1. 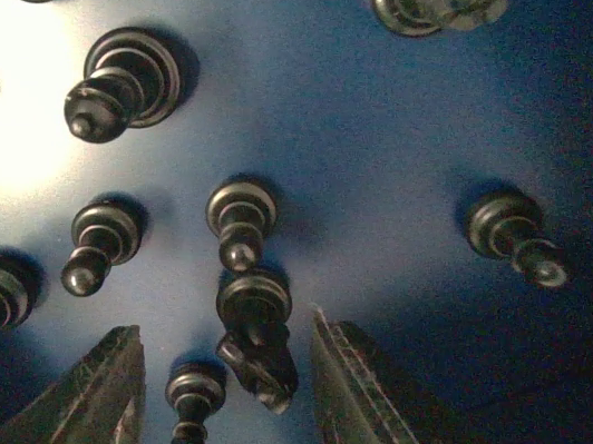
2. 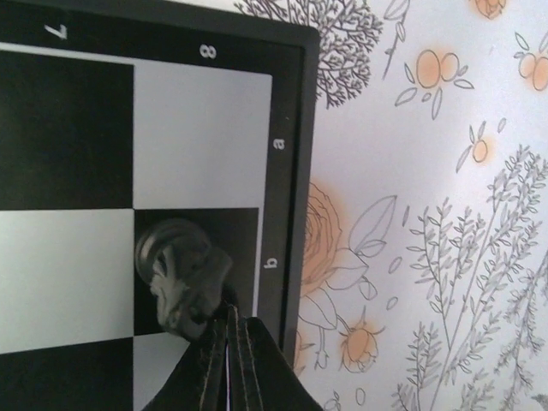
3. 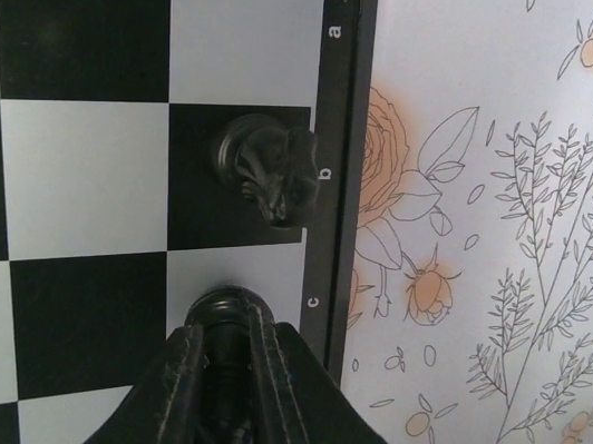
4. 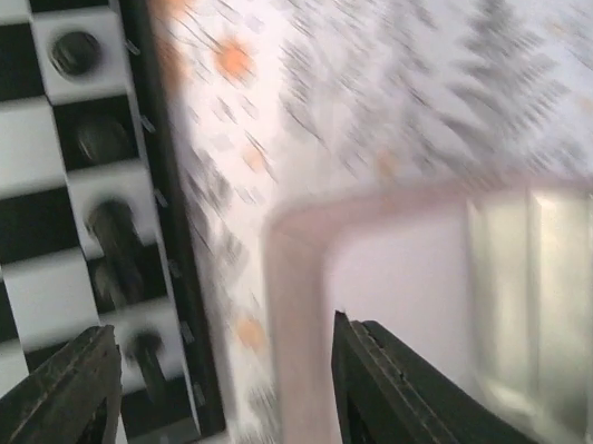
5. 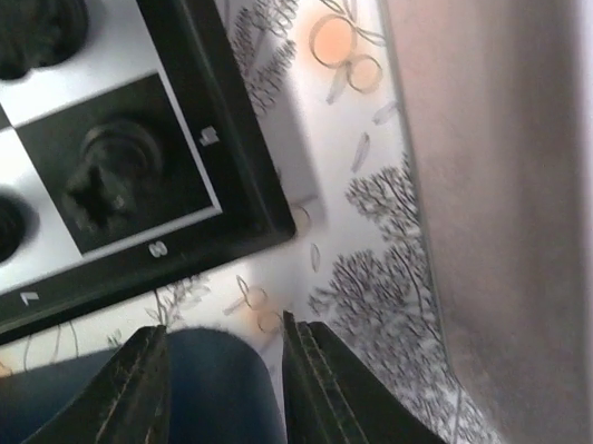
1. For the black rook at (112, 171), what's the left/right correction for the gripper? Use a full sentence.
The lateral move that lines the hand up with the black rook at (112, 171) is 2.7 cm to the left.
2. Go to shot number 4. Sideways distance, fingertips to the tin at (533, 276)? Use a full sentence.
The left/right displacement of the tin at (533, 276) relative to the tool tip is 18.8 cm to the right.
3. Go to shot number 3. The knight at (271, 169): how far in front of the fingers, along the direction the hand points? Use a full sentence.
Counting only the direction the gripper points, the knight at (271, 169) is ahead of the jaw tips by 0.5 cm.
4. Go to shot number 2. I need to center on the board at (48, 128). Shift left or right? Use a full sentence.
The lateral correction needed for the board at (48, 128) is to the left.
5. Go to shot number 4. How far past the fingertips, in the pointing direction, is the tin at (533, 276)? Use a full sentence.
The remaining forward travel before the fingers are even with the tin at (533, 276) is 18.0 cm.
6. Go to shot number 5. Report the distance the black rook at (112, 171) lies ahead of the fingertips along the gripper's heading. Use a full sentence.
The along-axis distance from the fingertips to the black rook at (112, 171) works out to 2.0 cm.
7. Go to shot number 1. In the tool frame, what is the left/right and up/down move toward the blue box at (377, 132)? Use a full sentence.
Pointing the fingers straight at the blue box at (377, 132) calls for a shift of 2.9 cm to the right and 3.8 cm up.
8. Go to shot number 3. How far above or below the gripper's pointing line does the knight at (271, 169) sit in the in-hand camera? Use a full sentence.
Measured in the wrist cam image, the knight at (271, 169)'s vertical distance from the end effector's aim line is 3.7 cm up.
